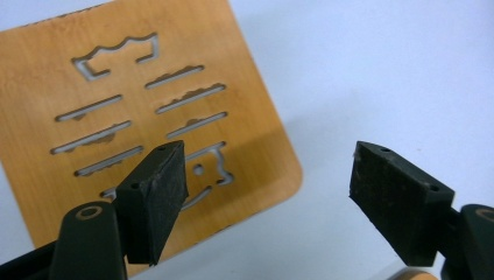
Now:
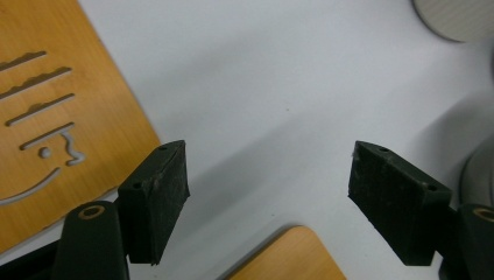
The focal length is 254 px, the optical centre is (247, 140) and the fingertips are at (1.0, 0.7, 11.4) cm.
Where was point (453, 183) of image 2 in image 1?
out of view
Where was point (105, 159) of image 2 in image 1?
[252, 182]
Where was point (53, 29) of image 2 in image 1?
[211, 43]
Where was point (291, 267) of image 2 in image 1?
out of view
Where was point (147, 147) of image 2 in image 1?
[290, 175]
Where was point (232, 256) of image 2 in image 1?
out of view
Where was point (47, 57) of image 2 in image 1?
[204, 72]
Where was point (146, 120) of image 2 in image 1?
[290, 148]
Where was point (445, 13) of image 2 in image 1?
out of view
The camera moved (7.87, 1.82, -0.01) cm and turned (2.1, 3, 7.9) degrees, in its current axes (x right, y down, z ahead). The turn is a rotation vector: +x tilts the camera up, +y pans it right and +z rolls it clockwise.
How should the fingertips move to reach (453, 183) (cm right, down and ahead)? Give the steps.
Match in image 1: out of view, so can't triangulate
Depth: about 19.4 cm
Right of the camera: about 16.0 cm
Down from the camera: about 3.3 cm
From the fingertips = (right, down, depth) - fingertips = (16.0, 3.3, 19.4) - (1.0, 0.7, 11.4) = (15.0, 2.6, 8.0) cm
Would closing now pinch that exact spot? no
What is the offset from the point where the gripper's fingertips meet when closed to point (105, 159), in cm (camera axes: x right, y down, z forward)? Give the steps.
Match in image 1: (252, 182)
Lens distortion: small
Corrected for the turn = (252, 182) rotated by (-2.1, -3, -7.9) degrees = (245, 191)
Shift in x = 245 - 105 = 140 px
Pixels from centre = 245 - 247 = -2 px
Depth = (focal length * move right - pixels from centre * move ahead) / shift = (254 * 7.87 - (-2) * (-0.01)) / 140 = (1998.98 - 0.02) / 140 = 1998.96 / 140 = 14.3 cm
Right of the camera = (x - centre x) * depth / focal length = (105 - 247) * 14.3 / 254 = -8.0 cm
Down from the camera = (y - centre y) * depth / focal length = (159 - 140) * 14.3 / 254 = 1.1 cm
From the fingertips = (right, down, depth) - fingertips = (-8.0, 1.1, 14.3) - (1.0, 0.7, 11.4) = (-9.0, 0.4, 2.9) cm
Would closing now pinch that exact spot? no
